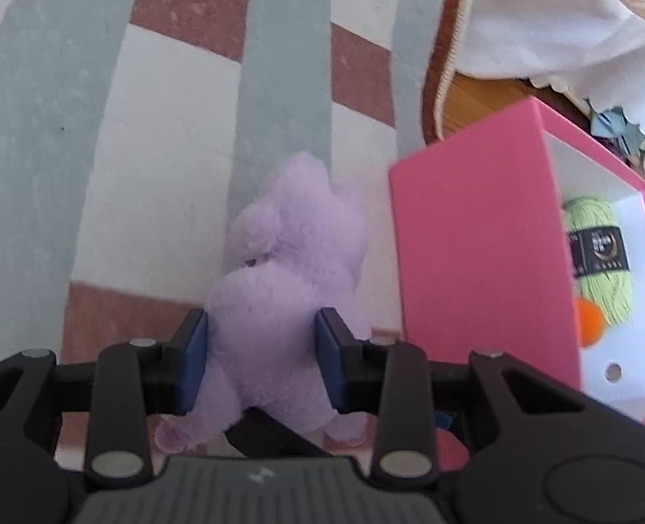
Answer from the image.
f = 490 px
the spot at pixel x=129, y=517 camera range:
5.1 centimetres
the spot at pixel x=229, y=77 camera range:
24.9 centimetres
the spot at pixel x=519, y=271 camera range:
22.8 centimetres
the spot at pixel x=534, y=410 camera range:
8.6 centimetres
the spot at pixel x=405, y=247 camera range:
29.3 centimetres
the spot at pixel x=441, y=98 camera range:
36.3 centimetres
